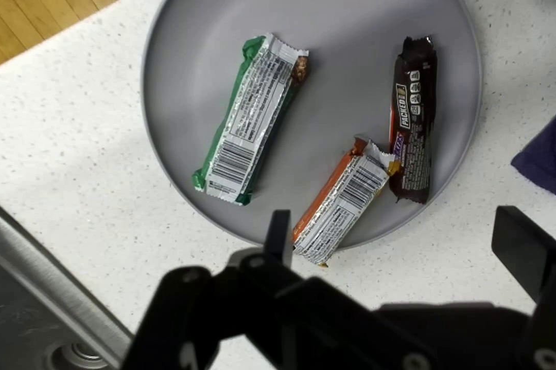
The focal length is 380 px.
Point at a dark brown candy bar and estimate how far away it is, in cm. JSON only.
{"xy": [415, 66], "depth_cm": 27.7}
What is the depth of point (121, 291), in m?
0.368
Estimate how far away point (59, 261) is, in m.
0.347
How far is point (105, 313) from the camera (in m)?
0.377
